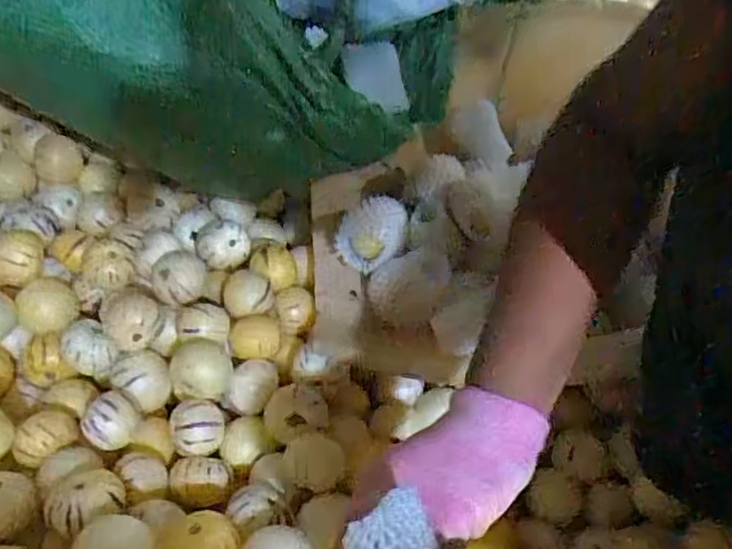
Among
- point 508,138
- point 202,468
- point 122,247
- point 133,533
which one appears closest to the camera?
point 133,533

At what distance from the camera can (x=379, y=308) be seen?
60.7cm

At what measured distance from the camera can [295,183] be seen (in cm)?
63.4

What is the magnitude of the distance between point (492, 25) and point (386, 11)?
0.431 feet

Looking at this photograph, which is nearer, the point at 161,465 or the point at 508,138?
the point at 161,465

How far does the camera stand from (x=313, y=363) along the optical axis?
1.786 ft

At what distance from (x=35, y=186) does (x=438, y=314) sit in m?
0.446

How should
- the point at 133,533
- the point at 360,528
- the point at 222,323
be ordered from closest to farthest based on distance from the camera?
the point at 360,528
the point at 133,533
the point at 222,323

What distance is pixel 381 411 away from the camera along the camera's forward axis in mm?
572

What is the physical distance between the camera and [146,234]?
0.647 metres

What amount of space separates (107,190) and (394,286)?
0.321 meters

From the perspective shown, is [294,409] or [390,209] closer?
[294,409]

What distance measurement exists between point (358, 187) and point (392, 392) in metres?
0.229

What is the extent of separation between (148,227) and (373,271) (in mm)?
235

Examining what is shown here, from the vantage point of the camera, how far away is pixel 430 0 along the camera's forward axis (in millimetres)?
804

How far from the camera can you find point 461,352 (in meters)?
0.539

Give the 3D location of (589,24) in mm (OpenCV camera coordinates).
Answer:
(220, -245, 645)

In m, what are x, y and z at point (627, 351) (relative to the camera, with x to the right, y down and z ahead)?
(0.229, 0.068, 0.555)

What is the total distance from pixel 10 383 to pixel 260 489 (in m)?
0.264

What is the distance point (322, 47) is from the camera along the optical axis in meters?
0.594

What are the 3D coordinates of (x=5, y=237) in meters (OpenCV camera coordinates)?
(-0.330, -0.033, 0.589)

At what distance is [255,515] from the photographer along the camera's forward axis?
0.446m

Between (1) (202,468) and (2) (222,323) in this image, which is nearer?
(1) (202,468)
